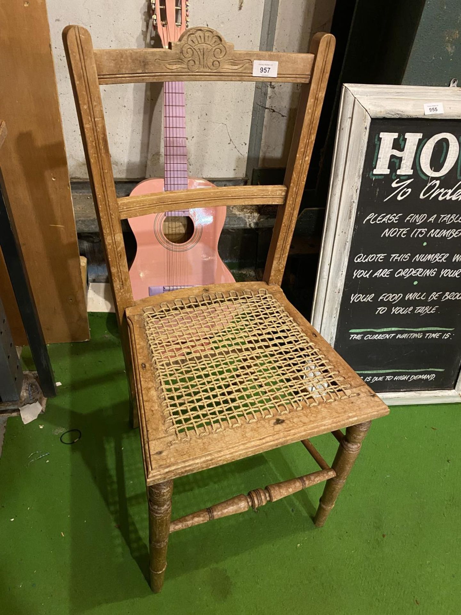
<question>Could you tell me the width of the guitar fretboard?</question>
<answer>about 0.042m</answer>
